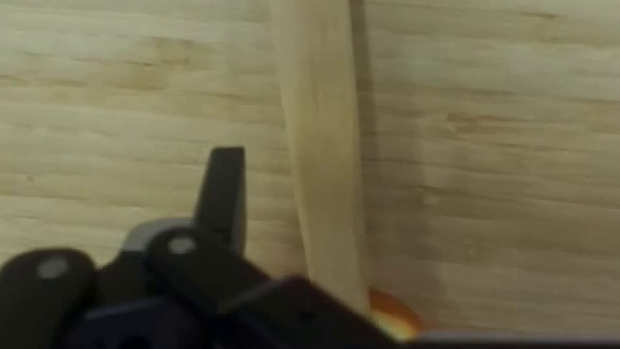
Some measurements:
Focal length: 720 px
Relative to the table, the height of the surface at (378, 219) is 0.0 centimetres.
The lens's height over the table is 20.9 centimetres.
